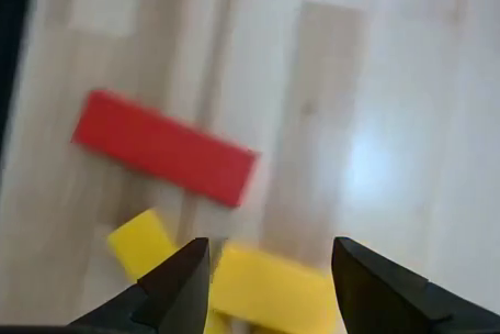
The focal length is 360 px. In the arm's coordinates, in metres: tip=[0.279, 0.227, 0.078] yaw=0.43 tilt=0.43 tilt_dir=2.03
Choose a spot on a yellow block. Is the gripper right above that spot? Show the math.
Yellow block: pixel (270, 291)
Going straight down, the gripper lands at: (258, 238)
Error right in the picture ≈ 0.004 m
Error up in the picture ≈ -0.022 m
Picture right, in the arm's axes = (cos(yaw), sin(yaw)) = (cos(0.43), sin(0.43)) = (0.909, 0.417)
Picture up, in the arm's axes = (-sin(yaw), cos(yaw)) = (-0.417, 0.909)
Move = error right × picture right + error up × picture up = 0.004 × (0.909, 0.417) + (-0.022) × (-0.417, 0.909) = (0.013, -0.018) m
Goal = tip + move = (0.279, 0.227) + (0.013, -0.018) = (0.292, 0.209) m
Length of the move = √(0.013² + (-0.018)²) = 0.022 m
Lined up (within 0.02 m)? 0.022 ≥ 0.02, so no
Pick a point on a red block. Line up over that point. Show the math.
Red block: pixel (124, 130)
Going straight down, the gripper lands at: (258, 238)
Error right in the picture ≈ -0.066 m
Error up in the picture ≈ 0.053 m
Picture right, in the arm's axes = (cos(yaw), sin(yaw)) = (cos(0.43), sin(0.43)) = (0.909, 0.417)
Picture up, in the arm's axes = (-sin(yaw), cos(yaw)) = (-0.417, 0.909)
Move = error right × picture right + error up × picture up = -0.066 × (0.909, 0.417) + 0.053 × (-0.417, 0.909) = (-0.082, 0.021) m
Goal = tip + move = (0.279, 0.227) + (-0.082, 0.021) = (0.197, 0.248) m
Length of the move = √((-0.082)² + 0.021²) = 0.085 m
Already lined up (within 0.02 m)? 0.085 ≥ 0.02, so no
